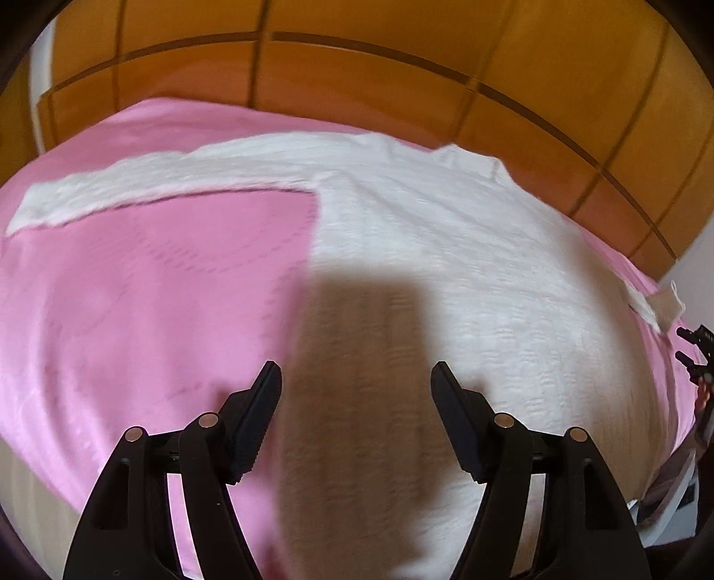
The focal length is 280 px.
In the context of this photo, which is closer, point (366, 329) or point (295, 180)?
point (366, 329)

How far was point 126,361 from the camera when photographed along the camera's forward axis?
0.381 feet

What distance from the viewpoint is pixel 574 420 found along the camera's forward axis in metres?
0.147

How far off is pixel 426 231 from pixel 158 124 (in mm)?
440

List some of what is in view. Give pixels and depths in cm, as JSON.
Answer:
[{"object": "white knit sweater", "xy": [446, 277], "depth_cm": 19.8}, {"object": "pink bedspread", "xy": [133, 312], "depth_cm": 13.3}, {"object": "wooden panelled headboard", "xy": [357, 72], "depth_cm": 36.7}]

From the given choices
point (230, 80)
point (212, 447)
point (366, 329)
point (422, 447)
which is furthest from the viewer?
point (230, 80)

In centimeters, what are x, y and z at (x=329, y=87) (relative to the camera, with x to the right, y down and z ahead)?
(-5.1, -38.7, 39.1)

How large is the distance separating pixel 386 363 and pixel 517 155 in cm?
56.6

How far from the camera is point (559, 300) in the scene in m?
0.218

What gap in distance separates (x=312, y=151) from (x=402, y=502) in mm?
316

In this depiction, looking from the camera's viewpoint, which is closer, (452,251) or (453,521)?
(453,521)

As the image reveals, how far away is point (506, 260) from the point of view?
233 mm

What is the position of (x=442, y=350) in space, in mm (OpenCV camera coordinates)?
(52, 30, 162)

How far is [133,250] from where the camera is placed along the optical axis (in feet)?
0.513

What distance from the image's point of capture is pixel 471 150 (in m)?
0.472

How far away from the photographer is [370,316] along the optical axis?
166 mm

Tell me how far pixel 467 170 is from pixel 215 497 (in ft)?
1.486

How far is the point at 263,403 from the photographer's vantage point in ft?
0.293
